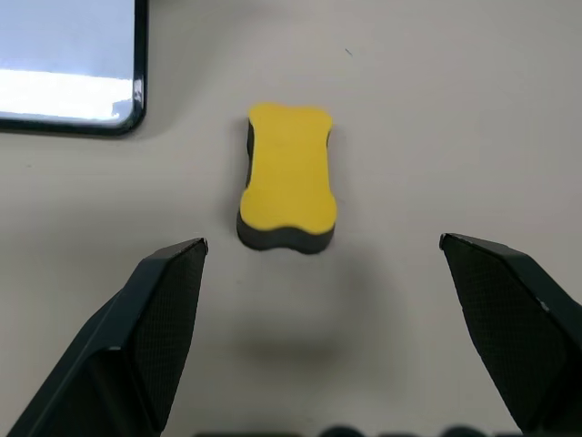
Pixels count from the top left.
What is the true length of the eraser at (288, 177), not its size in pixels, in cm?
5.6 cm

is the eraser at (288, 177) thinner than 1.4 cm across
No

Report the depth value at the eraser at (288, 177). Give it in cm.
12.9 cm

